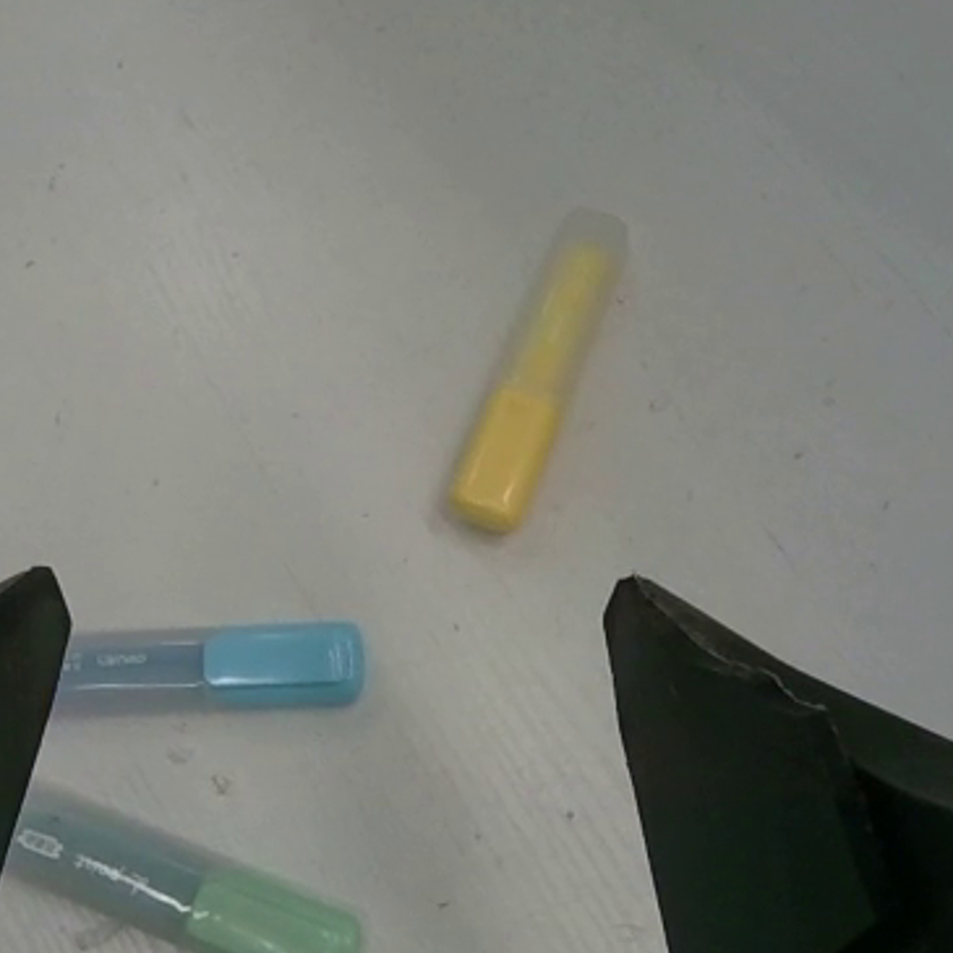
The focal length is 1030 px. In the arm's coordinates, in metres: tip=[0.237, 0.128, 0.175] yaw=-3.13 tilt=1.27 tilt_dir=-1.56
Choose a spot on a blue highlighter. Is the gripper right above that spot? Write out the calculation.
Blue highlighter: at (238, 667)
Going straight down, the gripper lands at: (356, 748)
Error right in the picture ≈ -0.034 m
Error up in the picture ≈ 0.020 m
Picture right, in the arm's axes = (cos(yaw), sin(yaw)) = (cos(-3.13), sin(-3.13)) = (-1.000, -0.012)
Picture up, in the arm's axes = (-sin(yaw), cos(yaw)) = (0.012, -1.000)
Move = error right × picture right + error up × picture up = -0.034 × (-1.000, -0.012) + 0.020 × (0.012, -1.000) = (0.034, -0.020) m
New position = tip + move = (0.237, 0.128) + (0.034, -0.020) = (0.271, 0.108) m
Length of the move = √(0.034² + (-0.020)²) = 0.039 m
Lined up (within 0.02 m)? 0.039 ≥ 0.02, so no
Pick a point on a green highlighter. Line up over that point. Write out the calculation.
Green highlighter: at (77, 849)
Going straight down, the gripper lands at: (356, 748)
Error right in the picture ≈ -0.077 m
Error up in the picture ≈ -0.028 m
Picture right, in the arm's axes = (cos(yaw), sin(yaw)) = (cos(-3.13), sin(-3.13)) = (-1.000, -0.012)
Picture up, in the arm's axes = (-sin(yaw), cos(yaw)) = (0.012, -1.000)
Move = error right × picture right + error up × picture up = -0.077 × (-1.000, -0.012) + (-0.028) × (0.012, -1.000) = (0.077, 0.029) m
New position = tip + move = (0.237, 0.128) + (0.077, 0.029) = (0.314, 0.157) m
Length of the move = √(0.077² + 0.029²) = 0.082 m
Lined up to begin with (within 0.02 m)? 0.082 ≥ 0.02, so no
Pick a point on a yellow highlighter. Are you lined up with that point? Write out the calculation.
Yellow highlighter: at (499, 466)
Going straight down, the gripper lands at: (356, 748)
Error right in the picture ≈ 0.042 m
Error up in the picture ≈ 0.081 m
Picture right, in the arm's axes = (cos(yaw), sin(yaw)) = (cos(-3.13), sin(-3.13)) = (-1.000, -0.012)
Picture up, in the arm's axes = (-sin(yaw), cos(yaw)) = (0.012, -1.000)
Move = error right × picture right + error up × picture up = 0.042 × (-1.000, -0.012) + 0.081 × (0.012, -1.000) = (-0.041, -0.082) m
New position = tip + move = (0.237, 0.128) + (-0.041, -0.082) = (0.196, 0.046) m
Length of the move = √((-0.041)² + (-0.082)²) = 0.092 m
Lined up (within 0.02 m)? 0.092 ≥ 0.02, so no
